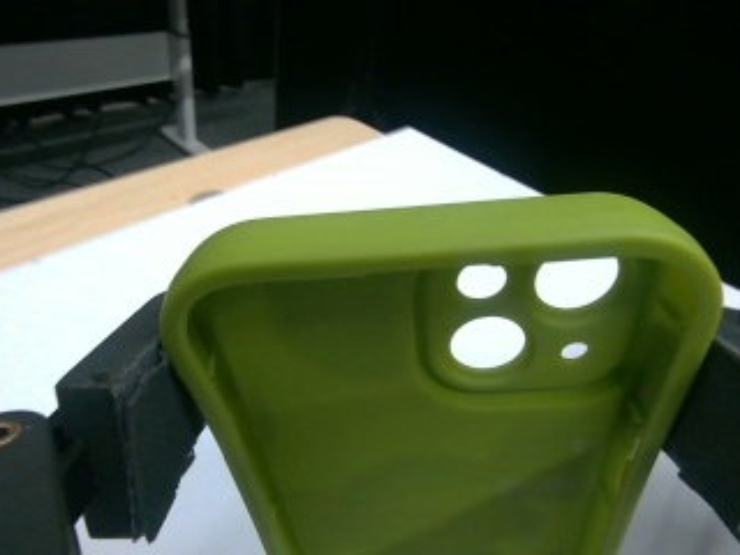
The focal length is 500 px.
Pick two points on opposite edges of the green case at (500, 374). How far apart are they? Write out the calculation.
True size: about 7.7 cm
Edges: (184, 380), (695, 371)
Size in pixels = sqrt((695 - 184)^2 + (380 - 371)^2) = 511 px
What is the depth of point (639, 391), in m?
0.084
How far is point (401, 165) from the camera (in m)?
0.489
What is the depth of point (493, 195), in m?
0.473
